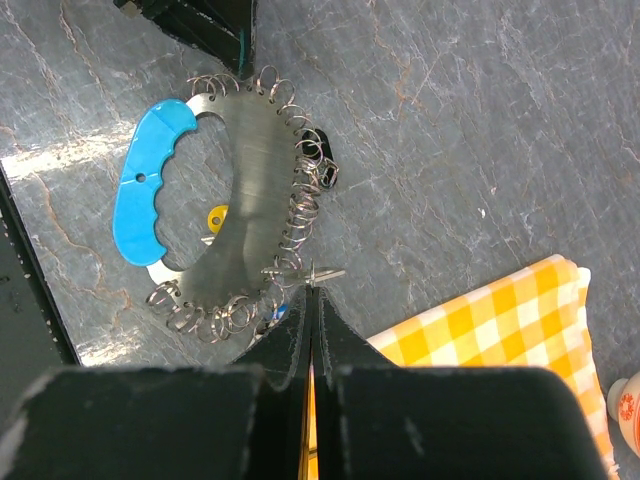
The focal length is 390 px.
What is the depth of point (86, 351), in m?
0.256
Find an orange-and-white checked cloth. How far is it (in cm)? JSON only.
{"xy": [525, 319], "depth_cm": 37.6}
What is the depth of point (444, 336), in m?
0.342
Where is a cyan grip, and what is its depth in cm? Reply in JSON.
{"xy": [167, 119], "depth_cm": 27.0}
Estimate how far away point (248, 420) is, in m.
0.034
